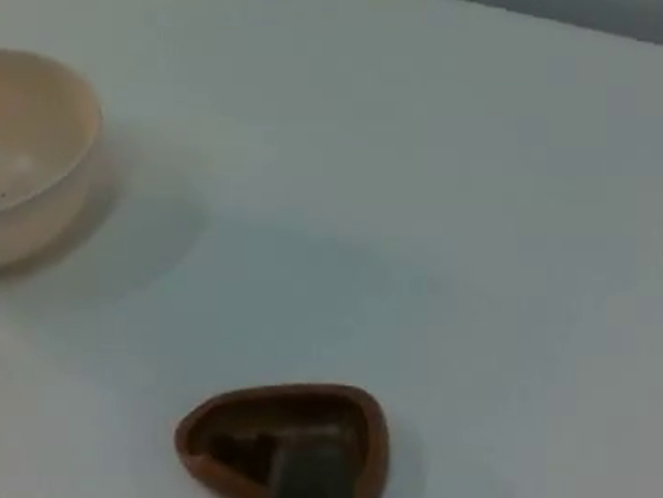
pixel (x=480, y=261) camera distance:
0.618m
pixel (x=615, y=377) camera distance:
0.561m
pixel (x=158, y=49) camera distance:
0.763m
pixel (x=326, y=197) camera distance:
0.655m
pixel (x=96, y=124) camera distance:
0.593m
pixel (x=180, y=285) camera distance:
0.602m
